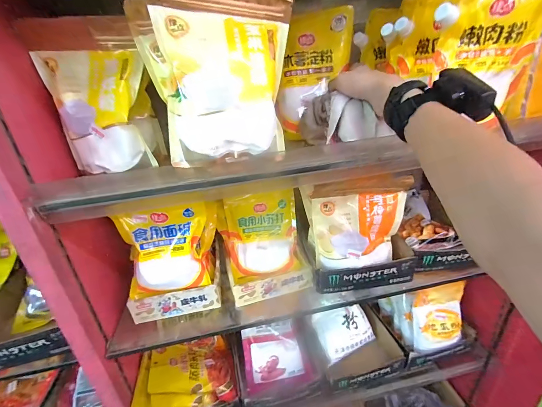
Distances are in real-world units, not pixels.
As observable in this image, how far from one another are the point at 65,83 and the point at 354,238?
472 mm

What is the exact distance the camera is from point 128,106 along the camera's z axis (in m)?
0.348

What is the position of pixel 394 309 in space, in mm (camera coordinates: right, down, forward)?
(311, 267, 689)

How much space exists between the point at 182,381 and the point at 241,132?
50.1 cm

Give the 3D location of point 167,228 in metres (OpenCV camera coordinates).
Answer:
(-0.168, 0.041, 0.444)

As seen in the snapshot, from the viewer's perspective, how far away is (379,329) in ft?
2.237

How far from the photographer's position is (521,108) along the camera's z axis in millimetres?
398

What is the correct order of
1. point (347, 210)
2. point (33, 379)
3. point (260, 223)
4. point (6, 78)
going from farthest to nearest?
point (33, 379) → point (260, 223) → point (347, 210) → point (6, 78)

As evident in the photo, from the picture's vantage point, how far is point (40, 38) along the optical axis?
35.9cm

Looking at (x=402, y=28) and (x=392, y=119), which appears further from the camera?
(x=402, y=28)

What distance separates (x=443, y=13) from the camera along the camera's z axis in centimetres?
31.7

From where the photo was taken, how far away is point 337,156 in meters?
0.399

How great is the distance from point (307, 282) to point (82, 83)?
0.453m

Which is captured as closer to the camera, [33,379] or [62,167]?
[62,167]

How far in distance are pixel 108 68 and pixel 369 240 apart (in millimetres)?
450

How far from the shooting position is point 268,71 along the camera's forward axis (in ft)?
1.028

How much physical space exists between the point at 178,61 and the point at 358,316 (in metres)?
0.638

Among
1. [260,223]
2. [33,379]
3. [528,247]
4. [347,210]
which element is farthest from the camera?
[33,379]

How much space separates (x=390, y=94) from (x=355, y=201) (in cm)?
17.9

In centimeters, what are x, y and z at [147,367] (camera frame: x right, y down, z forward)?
(-24.8, 32.8, 54.9)

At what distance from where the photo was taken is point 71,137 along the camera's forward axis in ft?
1.213

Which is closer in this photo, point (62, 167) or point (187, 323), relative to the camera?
point (62, 167)

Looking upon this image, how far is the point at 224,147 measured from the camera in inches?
12.43
